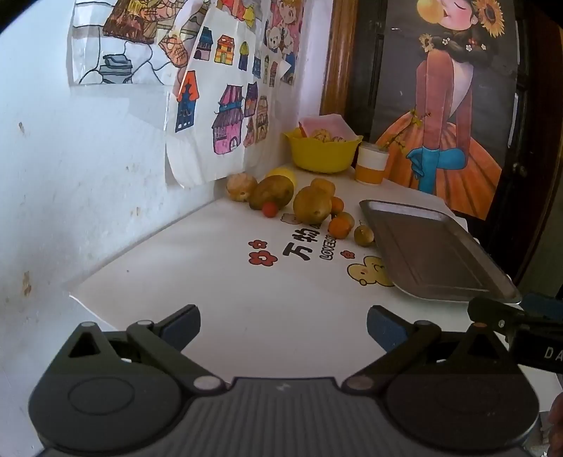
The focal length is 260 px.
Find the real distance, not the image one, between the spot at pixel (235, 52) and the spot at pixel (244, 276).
323 millimetres
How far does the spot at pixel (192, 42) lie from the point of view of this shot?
233 millimetres
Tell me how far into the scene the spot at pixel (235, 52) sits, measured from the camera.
307 millimetres
